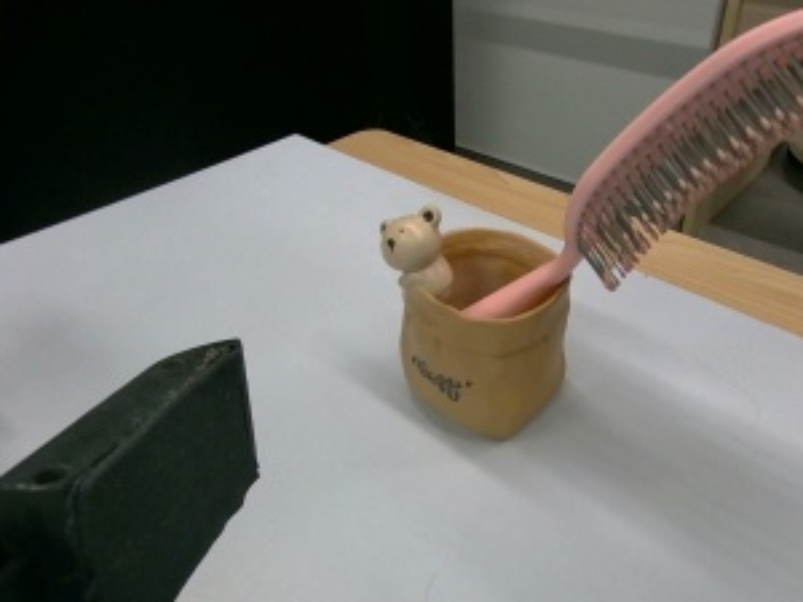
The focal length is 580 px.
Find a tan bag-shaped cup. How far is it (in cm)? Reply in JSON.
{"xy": [485, 357], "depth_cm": 25.1}
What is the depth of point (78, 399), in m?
0.317
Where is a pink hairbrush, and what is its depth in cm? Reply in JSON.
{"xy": [713, 137], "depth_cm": 18.7}
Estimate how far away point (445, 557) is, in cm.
24.0
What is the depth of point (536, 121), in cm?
162.2
